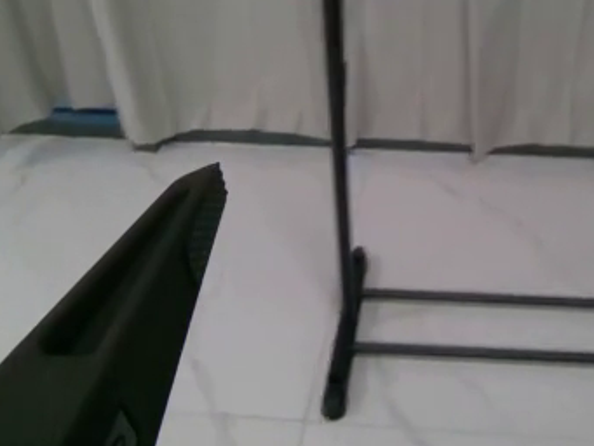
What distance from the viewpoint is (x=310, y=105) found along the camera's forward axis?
5.283ft

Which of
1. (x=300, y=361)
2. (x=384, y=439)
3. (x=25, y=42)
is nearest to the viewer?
(x=384, y=439)

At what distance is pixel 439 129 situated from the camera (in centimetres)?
157.4

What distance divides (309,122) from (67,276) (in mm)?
738

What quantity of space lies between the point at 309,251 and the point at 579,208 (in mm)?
683

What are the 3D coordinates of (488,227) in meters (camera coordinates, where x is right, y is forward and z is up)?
(0.457, 1.297, -0.012)

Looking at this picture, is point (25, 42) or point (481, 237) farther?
point (25, 42)

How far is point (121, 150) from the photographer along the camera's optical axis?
1732 mm

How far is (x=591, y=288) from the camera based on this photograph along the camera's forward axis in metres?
1.101

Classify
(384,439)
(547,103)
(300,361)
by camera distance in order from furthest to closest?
(547,103)
(300,361)
(384,439)

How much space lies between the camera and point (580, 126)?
1.480m

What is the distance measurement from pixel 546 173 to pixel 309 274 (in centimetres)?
73.4

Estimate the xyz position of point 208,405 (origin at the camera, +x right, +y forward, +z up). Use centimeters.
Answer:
(-13.9, 97.9, -29.8)

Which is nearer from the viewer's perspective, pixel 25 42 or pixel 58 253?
pixel 58 253

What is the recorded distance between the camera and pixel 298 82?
1592 millimetres

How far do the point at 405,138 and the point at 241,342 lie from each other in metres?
0.810

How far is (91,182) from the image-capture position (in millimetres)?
1600

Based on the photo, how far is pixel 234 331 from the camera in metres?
1.108

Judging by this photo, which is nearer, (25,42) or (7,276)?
(7,276)

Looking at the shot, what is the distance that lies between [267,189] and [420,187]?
1.312 feet

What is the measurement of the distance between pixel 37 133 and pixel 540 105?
58.78 inches

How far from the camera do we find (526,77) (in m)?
1.459

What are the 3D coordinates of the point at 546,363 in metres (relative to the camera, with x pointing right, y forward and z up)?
(0.442, 0.958, -0.251)
